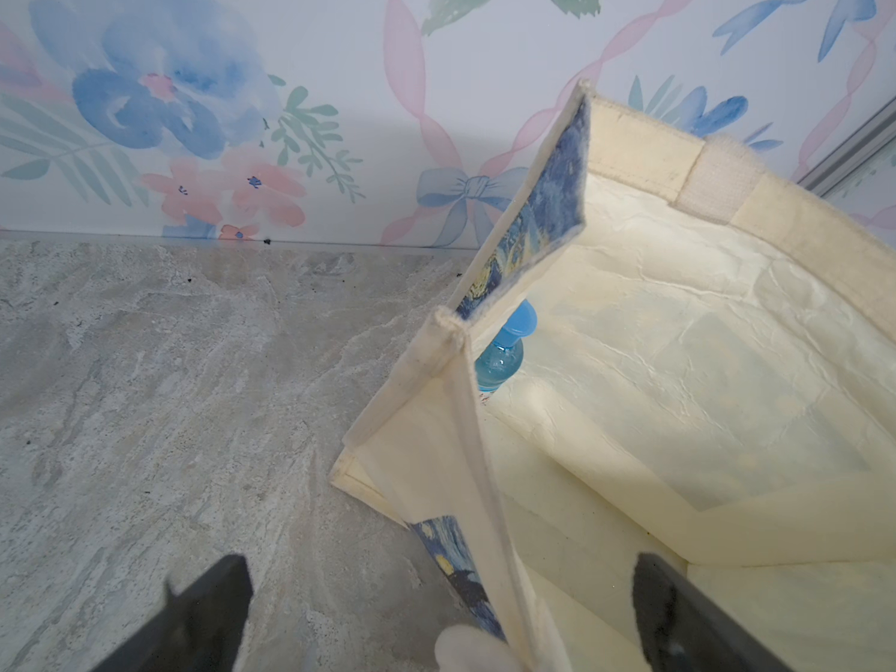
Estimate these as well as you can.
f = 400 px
The approach-axis offset between the TCP and the blue bottle at (501, 358) is 7 in.
Relative to my fingers, the blue bottle at (501, 358) is on my right.
